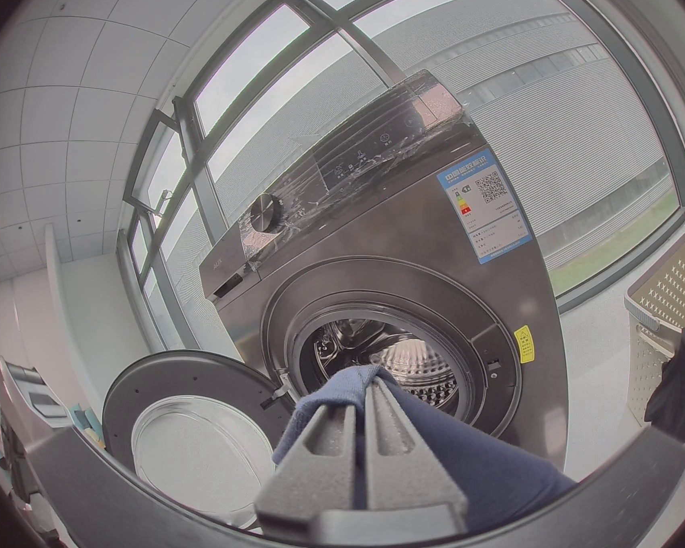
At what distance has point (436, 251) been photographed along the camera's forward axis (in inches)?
8.75

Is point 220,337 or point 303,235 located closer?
point 303,235

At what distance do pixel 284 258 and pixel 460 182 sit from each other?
0.261 metres

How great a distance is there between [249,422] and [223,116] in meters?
1.968

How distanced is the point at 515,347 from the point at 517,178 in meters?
0.908

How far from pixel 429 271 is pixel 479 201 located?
0.324ft

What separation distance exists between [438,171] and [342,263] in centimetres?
16.6

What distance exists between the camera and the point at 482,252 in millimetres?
200

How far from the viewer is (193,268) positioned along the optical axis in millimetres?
1856

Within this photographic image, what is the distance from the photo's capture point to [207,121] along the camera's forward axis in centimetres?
140.0

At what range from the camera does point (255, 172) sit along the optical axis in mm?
1311

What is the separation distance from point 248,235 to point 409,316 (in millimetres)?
286

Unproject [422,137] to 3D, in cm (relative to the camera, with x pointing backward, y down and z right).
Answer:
(-18.7, -14.6, 8.5)

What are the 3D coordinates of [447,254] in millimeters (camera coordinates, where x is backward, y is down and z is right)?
(-218, -21, 118)

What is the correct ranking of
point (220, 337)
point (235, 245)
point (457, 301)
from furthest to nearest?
point (220, 337) > point (235, 245) > point (457, 301)

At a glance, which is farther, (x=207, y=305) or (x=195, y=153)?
(x=207, y=305)

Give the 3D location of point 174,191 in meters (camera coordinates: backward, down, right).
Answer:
(-1.710, -0.823, -1.734)

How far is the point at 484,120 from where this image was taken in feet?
2.197

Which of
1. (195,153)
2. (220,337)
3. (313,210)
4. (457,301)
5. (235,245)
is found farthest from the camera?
(220,337)

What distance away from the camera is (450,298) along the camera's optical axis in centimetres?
23.4

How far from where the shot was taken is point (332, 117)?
1008 millimetres

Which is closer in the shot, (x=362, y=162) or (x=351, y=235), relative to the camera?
(x=362, y=162)

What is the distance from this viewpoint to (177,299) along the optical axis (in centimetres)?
224.4
